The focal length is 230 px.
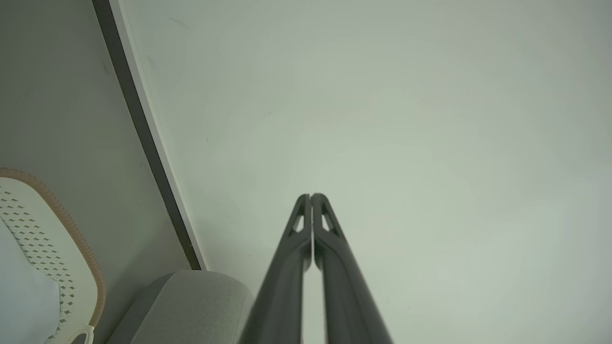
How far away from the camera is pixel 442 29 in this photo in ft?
1.656

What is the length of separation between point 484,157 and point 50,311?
101.7cm

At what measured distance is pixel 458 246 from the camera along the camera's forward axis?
2.691ft

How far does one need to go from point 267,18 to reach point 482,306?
1341 millimetres

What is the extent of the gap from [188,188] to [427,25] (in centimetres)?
77.6

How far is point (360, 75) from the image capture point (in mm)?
559

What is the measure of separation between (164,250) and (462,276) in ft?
3.636

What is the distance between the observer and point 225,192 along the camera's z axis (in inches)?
28.99

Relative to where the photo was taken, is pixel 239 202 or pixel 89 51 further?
pixel 239 202

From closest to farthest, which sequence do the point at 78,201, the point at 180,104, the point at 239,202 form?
the point at 78,201 → the point at 180,104 → the point at 239,202

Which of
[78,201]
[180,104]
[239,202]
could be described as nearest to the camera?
[78,201]

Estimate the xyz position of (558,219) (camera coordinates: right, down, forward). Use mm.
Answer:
(842, 121, 736)

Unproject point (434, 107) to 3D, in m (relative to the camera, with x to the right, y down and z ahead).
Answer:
(0.330, -0.193, 0.591)

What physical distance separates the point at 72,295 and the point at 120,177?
31.1 cm

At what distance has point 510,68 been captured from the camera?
0.534m

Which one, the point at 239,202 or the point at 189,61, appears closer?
the point at 189,61

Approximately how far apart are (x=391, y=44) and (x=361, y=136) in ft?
0.740

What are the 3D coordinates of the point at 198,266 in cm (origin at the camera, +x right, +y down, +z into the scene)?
(-41.9, 32.7, 90.2)

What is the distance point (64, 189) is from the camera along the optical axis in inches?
17.37

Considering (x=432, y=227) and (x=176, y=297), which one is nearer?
(x=176, y=297)

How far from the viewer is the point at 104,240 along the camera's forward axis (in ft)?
1.775

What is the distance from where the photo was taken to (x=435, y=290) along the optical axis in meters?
0.948

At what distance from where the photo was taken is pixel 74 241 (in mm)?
329
